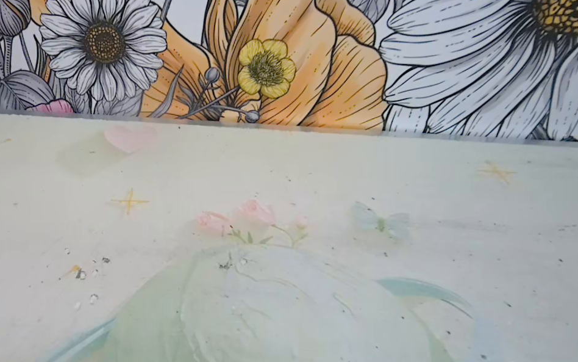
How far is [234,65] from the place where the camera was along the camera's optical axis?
0.439 metres

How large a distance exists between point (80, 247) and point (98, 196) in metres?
0.055

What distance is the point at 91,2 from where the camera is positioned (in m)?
0.377

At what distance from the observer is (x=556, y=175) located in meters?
0.454

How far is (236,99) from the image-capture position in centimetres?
46.0

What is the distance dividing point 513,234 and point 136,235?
0.930 feet

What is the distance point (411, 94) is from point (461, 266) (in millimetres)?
216

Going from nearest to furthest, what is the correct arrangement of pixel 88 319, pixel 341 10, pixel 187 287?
1. pixel 88 319
2. pixel 187 287
3. pixel 341 10

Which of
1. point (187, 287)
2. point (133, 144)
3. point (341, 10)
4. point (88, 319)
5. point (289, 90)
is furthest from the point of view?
point (289, 90)

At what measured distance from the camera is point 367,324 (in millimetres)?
265

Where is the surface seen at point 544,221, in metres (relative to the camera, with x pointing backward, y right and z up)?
(-0.391, 0.188, -0.033)

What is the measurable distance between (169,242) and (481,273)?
0.214 m

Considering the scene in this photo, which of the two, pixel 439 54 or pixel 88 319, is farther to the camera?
pixel 439 54

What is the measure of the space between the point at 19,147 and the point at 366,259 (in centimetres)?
30.6

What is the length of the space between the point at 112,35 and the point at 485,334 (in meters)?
0.384

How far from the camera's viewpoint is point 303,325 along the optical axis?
0.830ft

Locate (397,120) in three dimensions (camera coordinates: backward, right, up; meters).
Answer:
(-0.508, 0.107, 0.059)

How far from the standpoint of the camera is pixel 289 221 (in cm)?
32.6

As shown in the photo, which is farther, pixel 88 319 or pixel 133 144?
pixel 133 144

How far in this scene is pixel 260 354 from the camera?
229 mm

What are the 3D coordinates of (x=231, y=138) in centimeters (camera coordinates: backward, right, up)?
(-40.5, -5.9, 3.8)

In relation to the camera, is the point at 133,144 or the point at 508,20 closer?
the point at 133,144

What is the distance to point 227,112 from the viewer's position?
467 mm
